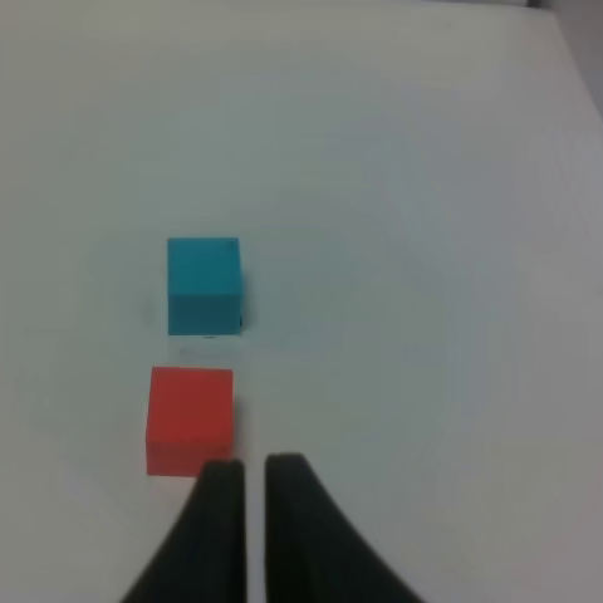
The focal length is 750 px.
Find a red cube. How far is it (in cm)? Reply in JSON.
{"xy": [190, 421], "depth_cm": 36.2}
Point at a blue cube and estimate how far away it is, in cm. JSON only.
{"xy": [202, 285], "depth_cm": 41.2}
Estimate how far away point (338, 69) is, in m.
0.62
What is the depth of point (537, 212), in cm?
52.4
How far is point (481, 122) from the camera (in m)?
0.58
